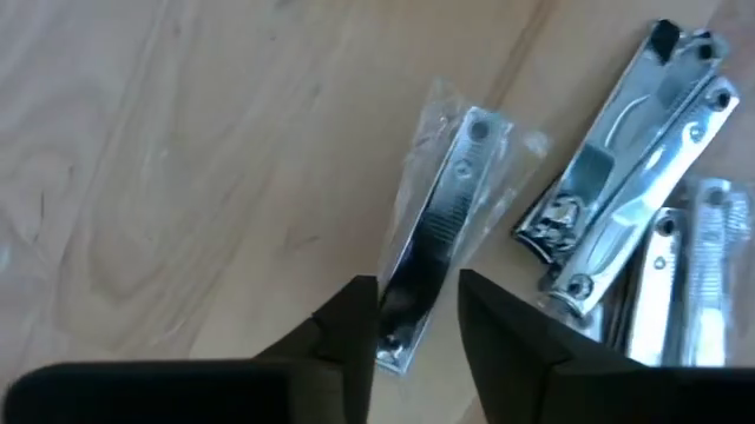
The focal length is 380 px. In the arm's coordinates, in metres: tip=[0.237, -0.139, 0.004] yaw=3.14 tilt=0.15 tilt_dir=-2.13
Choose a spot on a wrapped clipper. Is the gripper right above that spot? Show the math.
Wrapped clipper: at (437, 230)
Where the gripper would land: (413, 276)
Error right in the image: about 0.007 m
Error up in the image: about 0.014 m
Image right, in the arm's axes = (cos(yaw), sin(yaw)) = (cos(3.14), sin(3.14)) = (-1.000, 0.002)
Image up, in the arm's axes = (-sin(yaw), cos(yaw)) = (-0.002, -1.000)
Move = error right * image right + error up * image up = 0.007 * (-1.000, 0.002) + 0.014 * (-0.002, -1.000) = (-0.007, -0.014) m
Target = tip + move = (0.237, -0.139) + (-0.007, -0.014) = (0.230, -0.153) m
Distance to move = sqrt((-0.007)^2 + (-0.014)^2) = 0.016 m
Lined up (within 0.02 m)? 0.016 < 0.02, so yes
